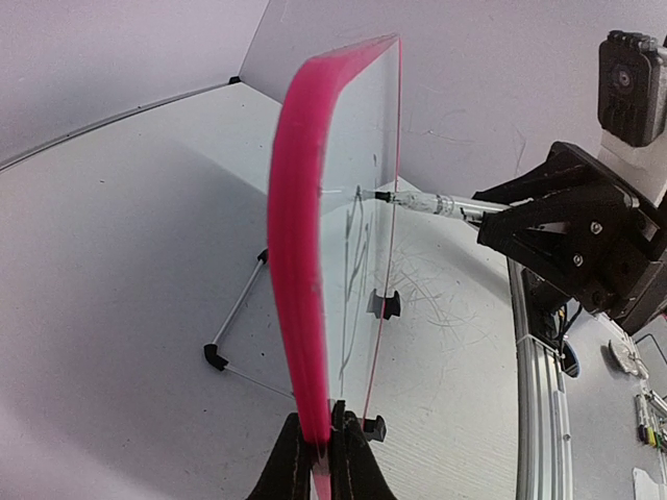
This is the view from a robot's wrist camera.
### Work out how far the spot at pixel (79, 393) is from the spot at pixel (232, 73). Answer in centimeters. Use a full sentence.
As the crow flies, the spot at pixel (79, 393) to the spot at pixel (232, 73) is 73.3 centimeters.

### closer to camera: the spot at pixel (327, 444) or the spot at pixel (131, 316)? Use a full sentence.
Of the two, the spot at pixel (327, 444) and the spot at pixel (131, 316), the one nearest the camera is the spot at pixel (327, 444).

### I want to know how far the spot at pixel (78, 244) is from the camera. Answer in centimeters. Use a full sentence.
The camera's distance to the spot at pixel (78, 244) comes out to 29.5 centimeters.

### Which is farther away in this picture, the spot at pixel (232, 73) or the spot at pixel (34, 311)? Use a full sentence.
Of the two, the spot at pixel (232, 73) and the spot at pixel (34, 311), the farther is the spot at pixel (232, 73).

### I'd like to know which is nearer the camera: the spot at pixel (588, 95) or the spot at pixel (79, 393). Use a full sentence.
In the comparison between the spot at pixel (588, 95) and the spot at pixel (79, 393), the closer to the camera is the spot at pixel (79, 393).

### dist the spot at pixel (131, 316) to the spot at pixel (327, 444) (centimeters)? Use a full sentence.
The actual distance between the spot at pixel (131, 316) and the spot at pixel (327, 444) is close to 26.5 centimeters.

